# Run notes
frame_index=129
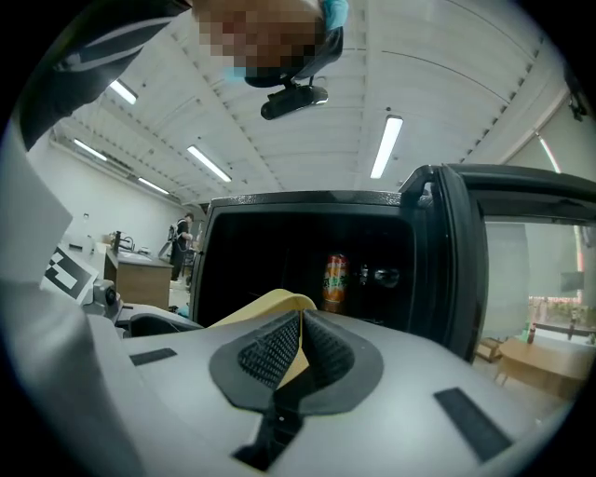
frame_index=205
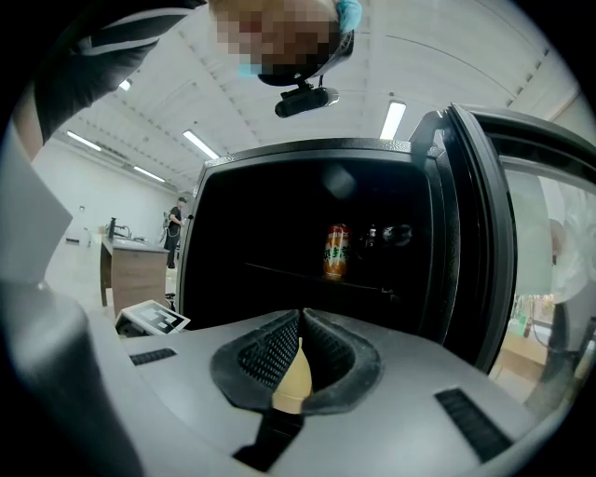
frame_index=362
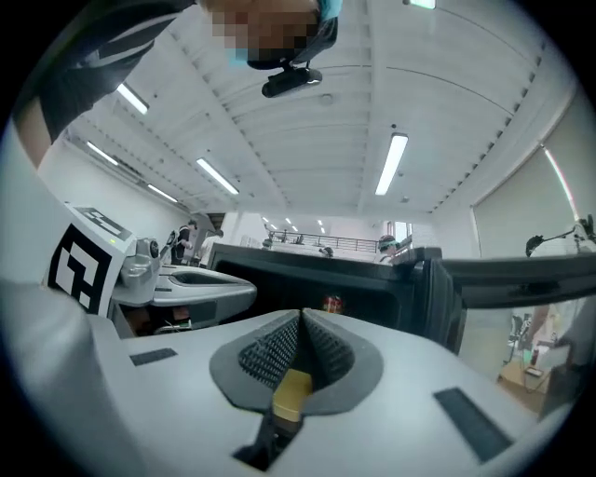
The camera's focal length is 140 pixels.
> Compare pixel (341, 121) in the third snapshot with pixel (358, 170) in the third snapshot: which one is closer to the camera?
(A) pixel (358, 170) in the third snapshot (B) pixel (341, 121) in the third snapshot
B
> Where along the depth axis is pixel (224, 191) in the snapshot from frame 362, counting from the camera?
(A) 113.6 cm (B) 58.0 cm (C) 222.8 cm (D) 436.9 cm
D
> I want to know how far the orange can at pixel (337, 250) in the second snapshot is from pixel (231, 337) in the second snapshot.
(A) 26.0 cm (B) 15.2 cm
A
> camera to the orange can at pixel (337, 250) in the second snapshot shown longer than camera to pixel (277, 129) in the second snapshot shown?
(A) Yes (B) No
B
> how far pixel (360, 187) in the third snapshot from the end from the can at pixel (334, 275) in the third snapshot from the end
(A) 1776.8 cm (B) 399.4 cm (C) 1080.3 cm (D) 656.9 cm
B
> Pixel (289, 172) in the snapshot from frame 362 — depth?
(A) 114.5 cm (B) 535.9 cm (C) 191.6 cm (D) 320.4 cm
D
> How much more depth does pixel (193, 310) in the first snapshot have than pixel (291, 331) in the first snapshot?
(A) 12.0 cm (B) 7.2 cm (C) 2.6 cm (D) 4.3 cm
A
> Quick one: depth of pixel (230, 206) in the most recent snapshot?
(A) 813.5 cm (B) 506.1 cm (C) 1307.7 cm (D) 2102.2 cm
B
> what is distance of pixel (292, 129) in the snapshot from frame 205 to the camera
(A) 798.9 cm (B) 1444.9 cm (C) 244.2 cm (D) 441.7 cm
C
